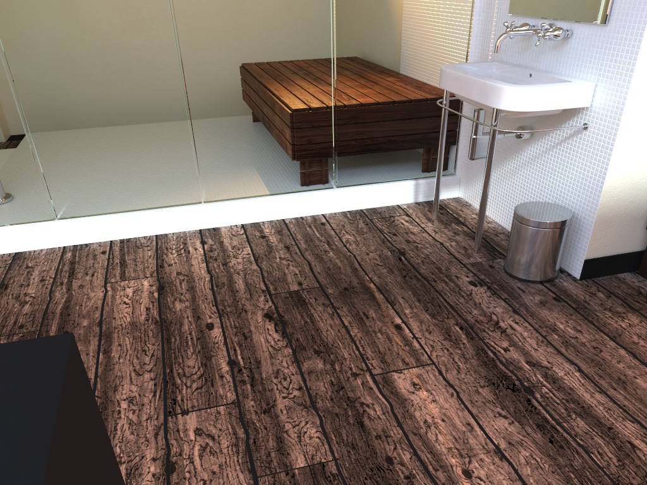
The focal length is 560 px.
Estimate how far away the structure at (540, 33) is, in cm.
215.4
